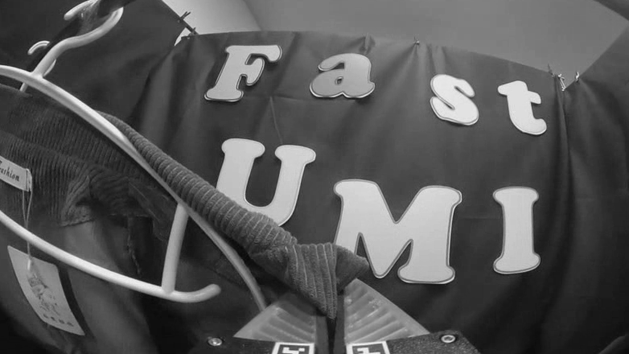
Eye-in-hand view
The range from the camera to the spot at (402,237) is 59.6 cm.
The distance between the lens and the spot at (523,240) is 52.6 cm.
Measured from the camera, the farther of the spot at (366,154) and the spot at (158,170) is the spot at (366,154).
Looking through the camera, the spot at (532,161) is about 59.5 cm away.
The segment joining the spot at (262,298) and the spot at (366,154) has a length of 61.1 cm.
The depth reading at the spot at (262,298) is 13.2 cm.
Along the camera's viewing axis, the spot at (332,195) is 67.6 cm out.
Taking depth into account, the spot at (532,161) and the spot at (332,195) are 63.7 cm apart.
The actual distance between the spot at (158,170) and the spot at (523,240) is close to 80.0 cm.
